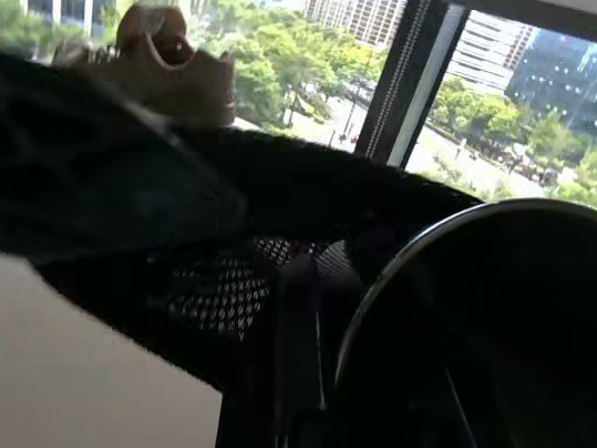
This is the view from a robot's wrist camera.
(1) Check: the spot at pixel (429, 85) nearer than 430mm to camera?
Solution: no
(2) Given the spot at pixel (165, 291) and the spot at pixel (63, 161), return the one closer to the camera.
Solution: The nearer one is the spot at pixel (63, 161).
(3) Quick check: how far is the spot at pixel (450, 393) from the spot at pixel (6, 210)?
Solution: 70mm
(4) How far back from the lens is the spot at pixel (6, 210)?
Solution: Roughly 62mm.
(5) Find the distance between the spot at pixel (450, 393) and the camera.
Solution: About 61mm.
(6) closer one? the spot at pixel (201, 331) / the spot at pixel (450, 50)
Solution: The spot at pixel (201, 331) is nearer.
